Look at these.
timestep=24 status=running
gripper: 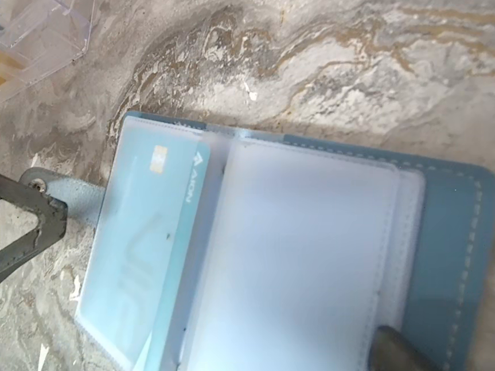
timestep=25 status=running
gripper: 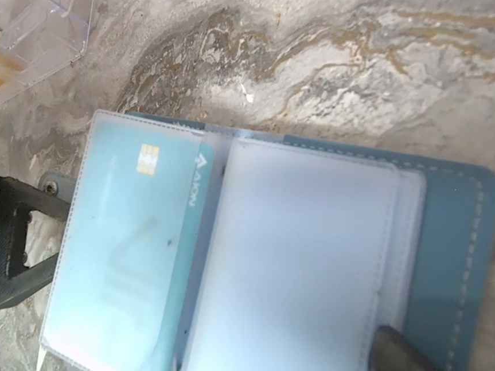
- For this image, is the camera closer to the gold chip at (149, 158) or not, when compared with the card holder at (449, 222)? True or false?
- false
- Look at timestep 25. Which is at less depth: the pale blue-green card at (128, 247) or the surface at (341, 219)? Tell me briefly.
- The surface at (341, 219) is the nearer one.
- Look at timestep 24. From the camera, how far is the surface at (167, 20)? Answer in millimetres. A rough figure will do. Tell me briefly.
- Roughly 195 mm.
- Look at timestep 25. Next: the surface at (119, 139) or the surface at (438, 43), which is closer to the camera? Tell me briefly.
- The surface at (438, 43) is nearer.
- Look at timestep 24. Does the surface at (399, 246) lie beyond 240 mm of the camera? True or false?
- false
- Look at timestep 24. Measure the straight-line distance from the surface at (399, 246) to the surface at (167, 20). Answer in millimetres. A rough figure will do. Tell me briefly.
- Just about 155 mm.
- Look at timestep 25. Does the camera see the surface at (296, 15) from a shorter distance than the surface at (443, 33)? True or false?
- false
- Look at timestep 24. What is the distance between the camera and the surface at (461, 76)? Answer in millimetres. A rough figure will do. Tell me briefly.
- About 111 mm.
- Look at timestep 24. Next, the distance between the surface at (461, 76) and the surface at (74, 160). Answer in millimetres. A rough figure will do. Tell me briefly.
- It comes to 210 mm.
